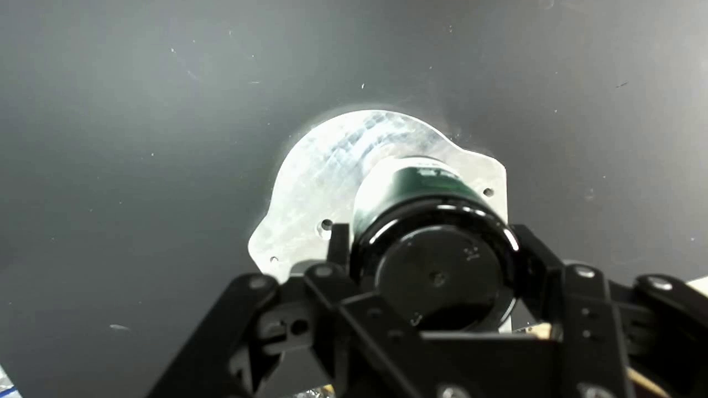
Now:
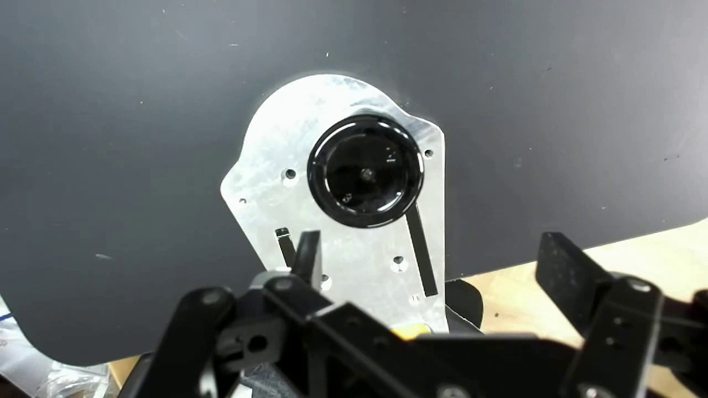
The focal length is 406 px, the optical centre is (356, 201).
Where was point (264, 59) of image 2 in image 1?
[290, 96]
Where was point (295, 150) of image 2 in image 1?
[332, 198]
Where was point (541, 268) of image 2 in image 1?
on the gripper
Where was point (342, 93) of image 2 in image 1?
[383, 130]
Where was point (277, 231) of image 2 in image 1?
hidden
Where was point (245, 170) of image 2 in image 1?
[276, 225]
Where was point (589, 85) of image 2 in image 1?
[673, 100]
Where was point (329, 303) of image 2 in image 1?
on the gripper
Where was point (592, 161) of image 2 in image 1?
[678, 187]
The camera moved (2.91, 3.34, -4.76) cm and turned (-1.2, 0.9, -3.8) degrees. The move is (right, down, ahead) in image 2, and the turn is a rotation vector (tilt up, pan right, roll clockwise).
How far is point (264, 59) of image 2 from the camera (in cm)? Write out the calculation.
Same point in image 1: (290, 96)
Lens distortion: small
Without the rotation = (290, 96) rotated by (1.2, -0.9, 3.8) degrees = (290, 82)
Disparity in x = 290 - 264 = 26 px
Pixels from centre = 290 - 356 = -66 px
Depth = (focal length * move right - pixels from centre * move ahead) / disparity = (406 * 2.91 - (-66) * (-4.76)) / 26 = (1181.46 - 314.16) / 26 = 867.3 / 26 = 33.4 cm
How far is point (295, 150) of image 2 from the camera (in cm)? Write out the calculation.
Same point in image 1: (332, 198)
Lens distortion: small
Without the rotation = (332, 198) rotated by (1.2, -0.9, 3.8) degrees = (326, 188)
Disparity in y = 188 - 150 = 38 px
Pixels from centre = 188 - 201 = -13 px
Depth = (focal length * move down - pixels from centre * move ahead) / disparity = (406 * 3.34 - (-13) * (-4.76)) / 38 = (1356.04 - 61.88) / 38 = 1294.16 / 38 = 34.1 cm
